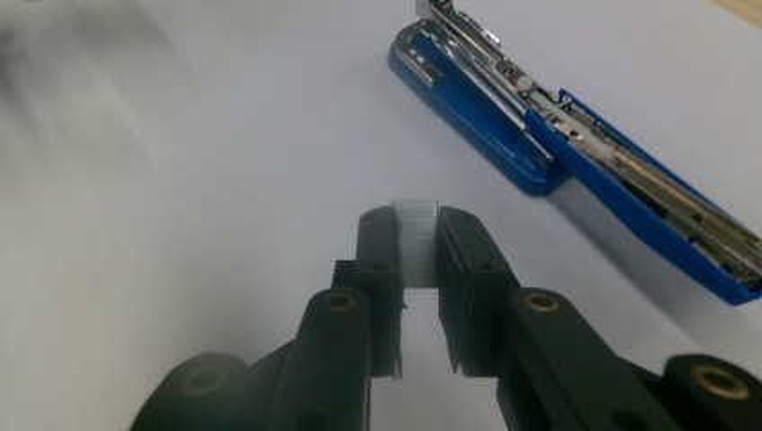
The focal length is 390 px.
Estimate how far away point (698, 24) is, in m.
0.247
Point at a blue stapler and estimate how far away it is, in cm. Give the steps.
Position in the image: (543, 137)
Opposite edges: (401, 30), (752, 299)
Size in the image = √((752 − 401)² + (299 − 30)²) = 442 px
Actual size ≈ 21.1 cm
Distance = focal length × actual size ÷ size in the image = 390 × 21.1 ÷ 442 = 18.6 cm
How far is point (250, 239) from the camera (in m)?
0.201
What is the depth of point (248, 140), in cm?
23.0
